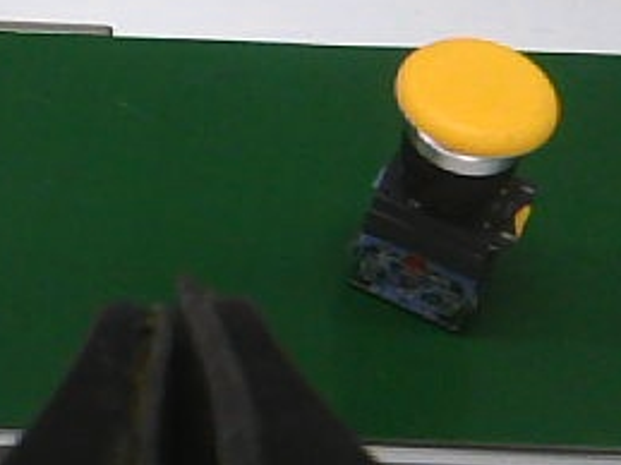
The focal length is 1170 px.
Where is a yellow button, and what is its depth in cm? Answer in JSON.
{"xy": [483, 101], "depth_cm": 28.3}
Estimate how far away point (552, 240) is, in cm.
34.9
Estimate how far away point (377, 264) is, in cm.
32.1
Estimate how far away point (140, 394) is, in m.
0.096
